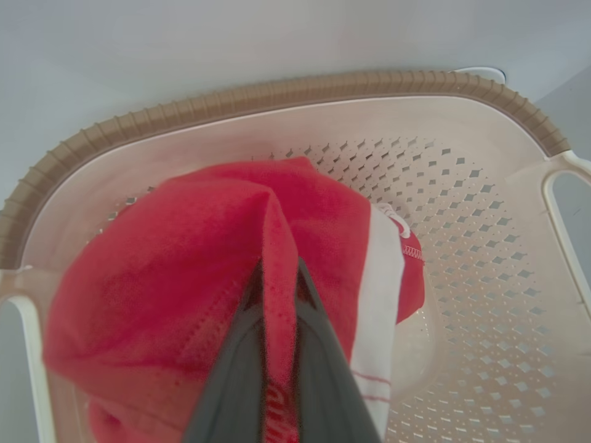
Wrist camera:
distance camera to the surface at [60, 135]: 21 cm.
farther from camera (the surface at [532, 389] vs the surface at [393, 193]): The surface at [393, 193].
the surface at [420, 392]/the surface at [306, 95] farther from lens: The surface at [420, 392].
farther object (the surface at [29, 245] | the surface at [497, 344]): The surface at [497, 344].
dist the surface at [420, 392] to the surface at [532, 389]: 8 cm.
